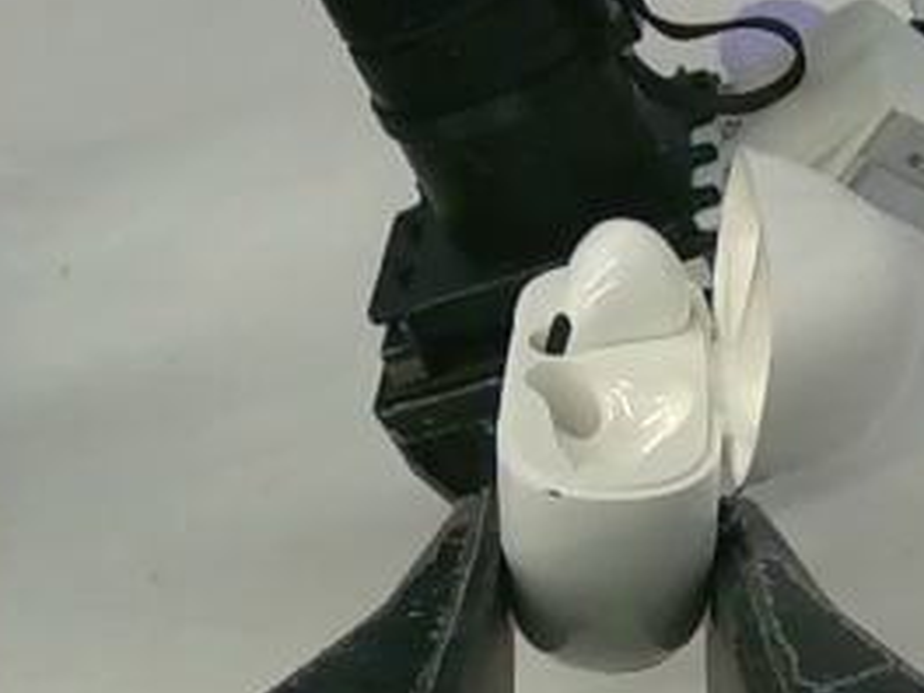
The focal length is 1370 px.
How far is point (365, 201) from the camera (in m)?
0.536
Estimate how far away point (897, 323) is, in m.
0.122
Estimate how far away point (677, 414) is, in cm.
12.4
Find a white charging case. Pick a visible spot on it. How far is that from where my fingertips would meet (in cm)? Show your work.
Where the fingertips would meet: at (616, 523), depth: about 14.9 cm
White charging case: at (652, 397), depth: about 12.7 cm
Forward = object depth - fingertip depth = 12.7 - 14.9 = -2.2 cm
Right of the fingertips: about 0.4 cm
Down from the fingertips: about -1.4 cm
Straight-line distance = sqrt(forward^2 + right^2 + down^2) = sqrt((-2.2)^2 + 0.4^2 + (-1.4)^2) = 2.6 cm
